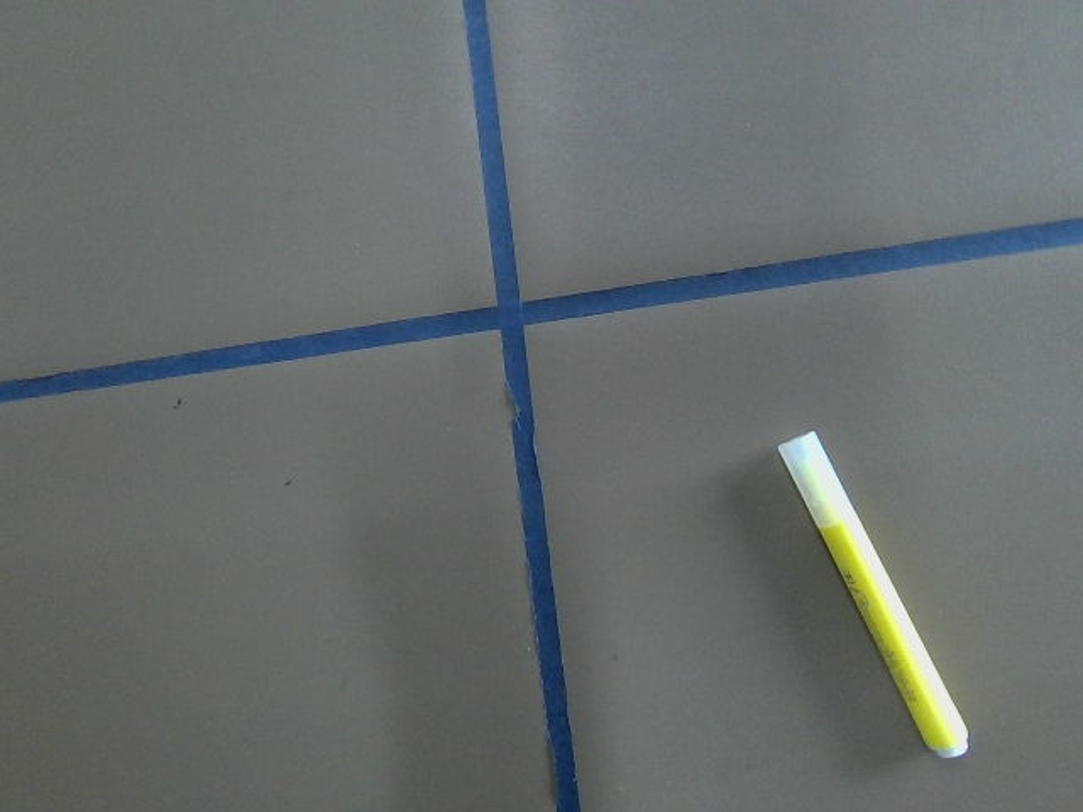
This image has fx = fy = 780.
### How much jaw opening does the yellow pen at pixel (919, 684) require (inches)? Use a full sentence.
From the image, the width of the yellow pen at pixel (919, 684) is estimated at 0.6 inches.

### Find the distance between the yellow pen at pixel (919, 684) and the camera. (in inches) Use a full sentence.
The estimated depth of the yellow pen at pixel (919, 684) from the camera is 11.7 inches.

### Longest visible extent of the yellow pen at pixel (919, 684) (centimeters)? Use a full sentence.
The longest visible dimension of the yellow pen at pixel (919, 684) is 13.2 centimeters.

